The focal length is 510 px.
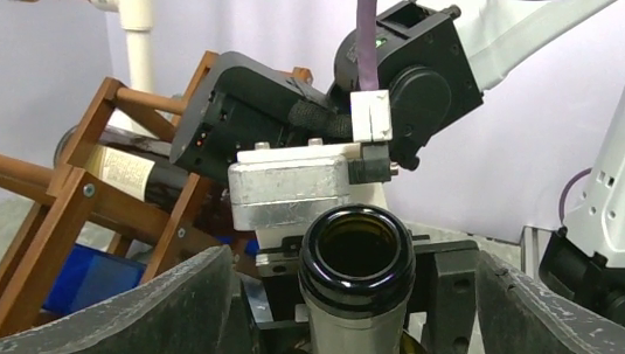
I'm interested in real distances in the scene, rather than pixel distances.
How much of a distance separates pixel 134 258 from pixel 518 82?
0.526m

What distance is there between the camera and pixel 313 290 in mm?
120

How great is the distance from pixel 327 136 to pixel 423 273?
0.098 m

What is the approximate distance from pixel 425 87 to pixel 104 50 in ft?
2.469

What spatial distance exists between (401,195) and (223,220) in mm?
402

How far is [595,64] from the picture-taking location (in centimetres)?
62.8

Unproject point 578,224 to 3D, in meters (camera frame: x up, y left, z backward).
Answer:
(-0.041, -0.230, -0.410)

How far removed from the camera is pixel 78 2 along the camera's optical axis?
81.6cm

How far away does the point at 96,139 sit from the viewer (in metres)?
0.476

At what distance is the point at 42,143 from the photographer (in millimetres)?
797

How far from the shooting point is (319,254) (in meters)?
0.121

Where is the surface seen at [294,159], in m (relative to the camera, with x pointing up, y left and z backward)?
(0.006, 0.005, -0.176)

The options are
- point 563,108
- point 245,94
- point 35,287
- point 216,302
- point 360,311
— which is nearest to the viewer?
point 360,311

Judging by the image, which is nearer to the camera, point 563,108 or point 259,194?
point 259,194

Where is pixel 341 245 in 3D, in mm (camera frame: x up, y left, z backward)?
(-18, -8, -130)

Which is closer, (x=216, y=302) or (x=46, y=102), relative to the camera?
(x=216, y=302)

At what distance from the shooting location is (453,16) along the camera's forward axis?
266 mm

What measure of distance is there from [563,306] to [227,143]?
0.204m

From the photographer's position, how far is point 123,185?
18.36 inches

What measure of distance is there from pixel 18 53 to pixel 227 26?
0.923 ft

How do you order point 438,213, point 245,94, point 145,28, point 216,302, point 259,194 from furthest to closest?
point 438,213 → point 145,28 → point 245,94 → point 259,194 → point 216,302

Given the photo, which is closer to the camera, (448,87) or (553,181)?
(448,87)

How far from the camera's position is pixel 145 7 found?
55.3 cm
